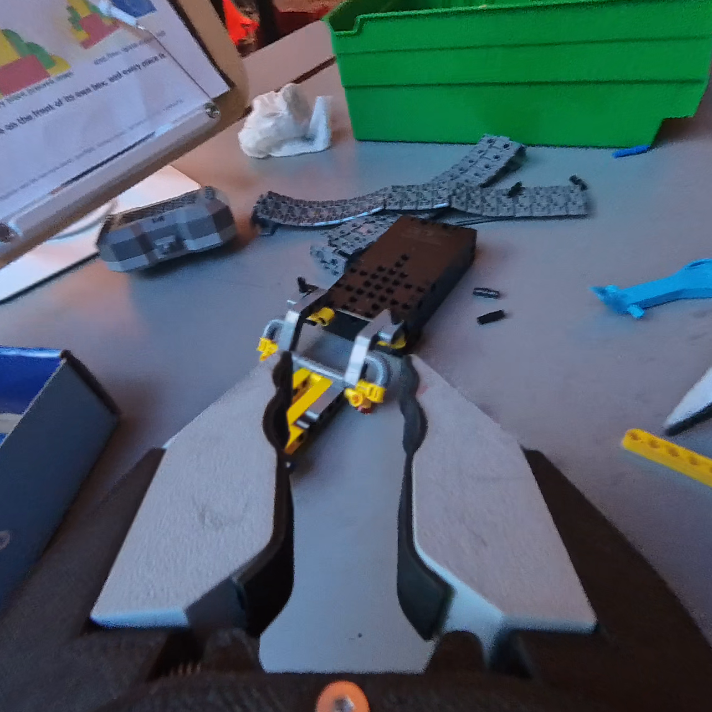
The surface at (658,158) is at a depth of 37.9 centimeters.
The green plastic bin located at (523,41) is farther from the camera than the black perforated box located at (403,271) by 8.2 centimeters.
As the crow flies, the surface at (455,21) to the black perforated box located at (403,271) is 22.5 centimeters.
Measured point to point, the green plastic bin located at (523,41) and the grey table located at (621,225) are 16.1 centimeters apart.
